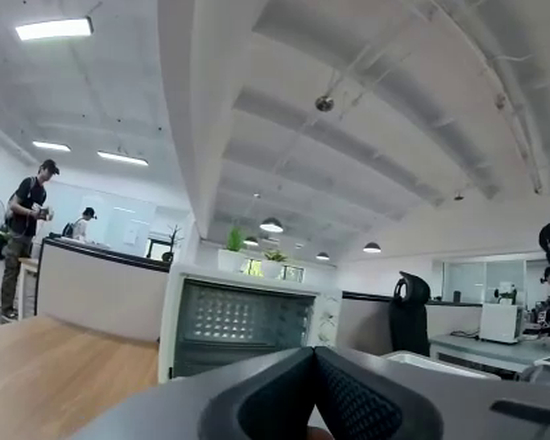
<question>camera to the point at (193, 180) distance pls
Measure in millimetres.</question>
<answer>It's about 2753 millimetres away.</answer>
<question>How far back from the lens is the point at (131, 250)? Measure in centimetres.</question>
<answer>Close to 434.0 centimetres.</answer>
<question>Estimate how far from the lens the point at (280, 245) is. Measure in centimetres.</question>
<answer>662.7 centimetres or so.</answer>
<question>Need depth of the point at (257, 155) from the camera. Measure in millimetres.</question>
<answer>4551 millimetres, roughly.</answer>
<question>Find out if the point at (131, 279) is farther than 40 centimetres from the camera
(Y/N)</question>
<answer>Y</answer>
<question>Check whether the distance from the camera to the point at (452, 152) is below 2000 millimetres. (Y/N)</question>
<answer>N</answer>
